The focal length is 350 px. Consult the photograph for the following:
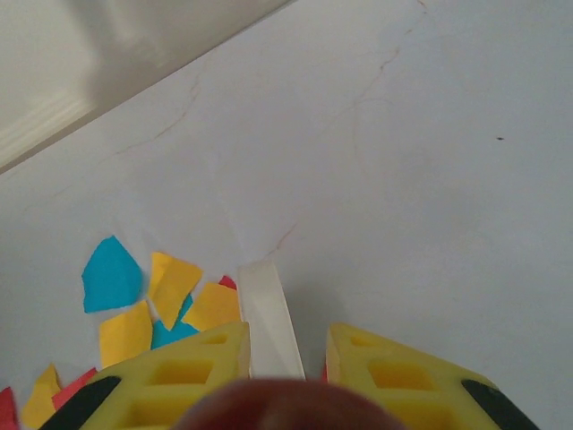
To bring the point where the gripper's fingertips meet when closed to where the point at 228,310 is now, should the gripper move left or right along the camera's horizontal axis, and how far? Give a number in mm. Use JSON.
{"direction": "left", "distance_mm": 43}

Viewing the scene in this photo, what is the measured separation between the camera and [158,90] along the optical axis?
36.7 cm

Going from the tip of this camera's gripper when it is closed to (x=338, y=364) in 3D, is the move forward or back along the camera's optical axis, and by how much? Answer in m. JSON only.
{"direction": "back", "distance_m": 0.018}

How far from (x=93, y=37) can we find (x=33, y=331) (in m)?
0.282

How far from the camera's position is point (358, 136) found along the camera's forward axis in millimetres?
273

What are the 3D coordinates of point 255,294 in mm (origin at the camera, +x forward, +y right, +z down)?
(179, -15, 40)

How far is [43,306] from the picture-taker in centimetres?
32.8

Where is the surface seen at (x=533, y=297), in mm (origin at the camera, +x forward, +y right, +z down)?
(203, 145, 48)

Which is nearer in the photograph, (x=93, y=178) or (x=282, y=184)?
(x=282, y=184)

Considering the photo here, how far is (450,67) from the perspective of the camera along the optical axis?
265mm

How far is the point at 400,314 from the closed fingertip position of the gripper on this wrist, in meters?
0.152

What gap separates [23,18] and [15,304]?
26.2cm

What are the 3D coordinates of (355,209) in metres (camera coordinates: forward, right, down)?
(0.255, 0.052, -0.004)

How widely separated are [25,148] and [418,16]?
1.459ft

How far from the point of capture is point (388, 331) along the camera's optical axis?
8.79 inches

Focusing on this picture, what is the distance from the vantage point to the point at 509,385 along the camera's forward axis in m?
0.194

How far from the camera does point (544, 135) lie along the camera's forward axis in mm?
228

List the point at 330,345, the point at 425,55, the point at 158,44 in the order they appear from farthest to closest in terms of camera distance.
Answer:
the point at 158,44
the point at 425,55
the point at 330,345

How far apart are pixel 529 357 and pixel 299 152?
0.664 feet

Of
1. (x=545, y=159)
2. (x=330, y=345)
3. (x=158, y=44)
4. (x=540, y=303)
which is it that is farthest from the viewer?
(x=158, y=44)

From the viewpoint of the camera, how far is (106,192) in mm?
347

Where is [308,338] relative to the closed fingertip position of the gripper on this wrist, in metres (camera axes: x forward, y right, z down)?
(0.145, 0.015, 0.050)

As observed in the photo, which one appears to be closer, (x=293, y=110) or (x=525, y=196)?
(x=525, y=196)

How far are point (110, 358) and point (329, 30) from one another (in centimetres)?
33.9

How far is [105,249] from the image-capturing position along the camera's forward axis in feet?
1.063

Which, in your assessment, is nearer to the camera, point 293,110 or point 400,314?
point 400,314

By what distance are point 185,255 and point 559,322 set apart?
0.842 ft
